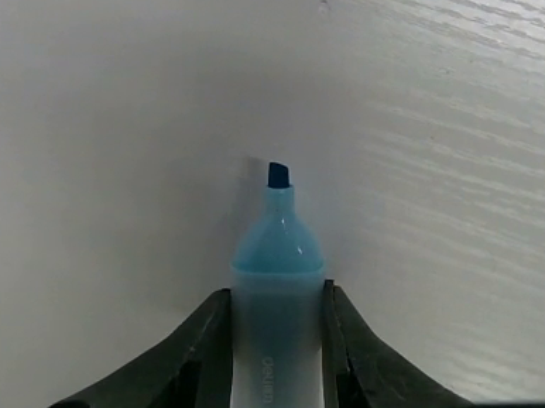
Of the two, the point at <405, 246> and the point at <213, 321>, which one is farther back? The point at <405, 246>
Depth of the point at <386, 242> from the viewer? 0.152 m
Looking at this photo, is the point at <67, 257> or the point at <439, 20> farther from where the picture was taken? The point at <67, 257>
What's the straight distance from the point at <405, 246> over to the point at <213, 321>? 0.061 m
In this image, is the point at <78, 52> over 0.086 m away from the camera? Yes
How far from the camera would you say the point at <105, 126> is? 0.153 m
